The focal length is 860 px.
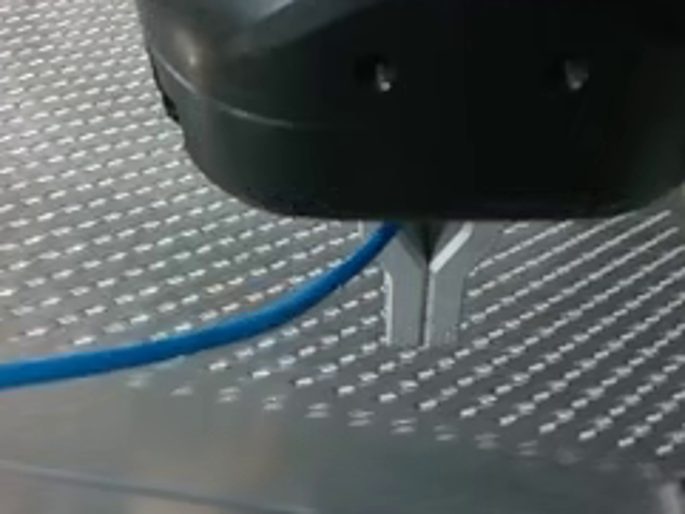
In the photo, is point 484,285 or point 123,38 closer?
point 484,285

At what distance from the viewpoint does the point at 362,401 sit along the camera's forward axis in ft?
1.29

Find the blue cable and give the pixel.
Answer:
(103, 364)

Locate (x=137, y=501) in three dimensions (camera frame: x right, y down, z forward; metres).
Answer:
(-0.077, 0.092, 0.325)

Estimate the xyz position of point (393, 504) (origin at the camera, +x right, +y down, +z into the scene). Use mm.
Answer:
(21, 102, 352)

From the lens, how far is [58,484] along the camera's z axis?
0.32m

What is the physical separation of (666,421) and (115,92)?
37.9cm

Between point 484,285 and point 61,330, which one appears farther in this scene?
point 484,285

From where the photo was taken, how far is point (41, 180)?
0.46m

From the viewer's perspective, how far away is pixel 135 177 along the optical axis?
0.49m

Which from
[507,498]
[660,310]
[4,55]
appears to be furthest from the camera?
[4,55]

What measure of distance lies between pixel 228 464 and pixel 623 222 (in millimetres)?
343

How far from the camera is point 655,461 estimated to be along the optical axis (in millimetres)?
407

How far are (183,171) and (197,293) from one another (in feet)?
0.34

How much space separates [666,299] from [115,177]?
330 mm

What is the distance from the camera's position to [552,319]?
475 mm

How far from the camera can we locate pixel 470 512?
0.36 meters

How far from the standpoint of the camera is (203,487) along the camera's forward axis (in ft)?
1.11
